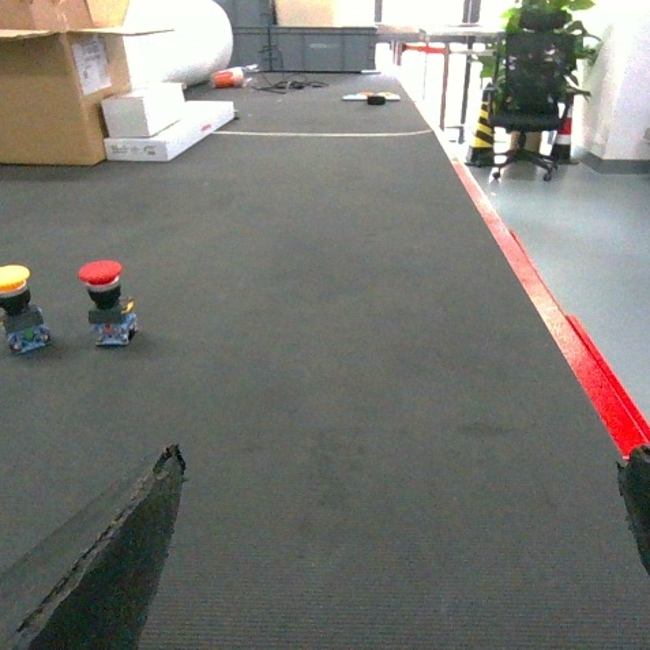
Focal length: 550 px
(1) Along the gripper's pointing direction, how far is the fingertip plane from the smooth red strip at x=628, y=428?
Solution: Roughly 272 millimeters
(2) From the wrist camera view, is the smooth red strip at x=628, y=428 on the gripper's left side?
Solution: No
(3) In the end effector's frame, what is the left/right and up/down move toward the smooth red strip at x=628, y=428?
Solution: Right by 213 millimeters and down by 213 millimeters
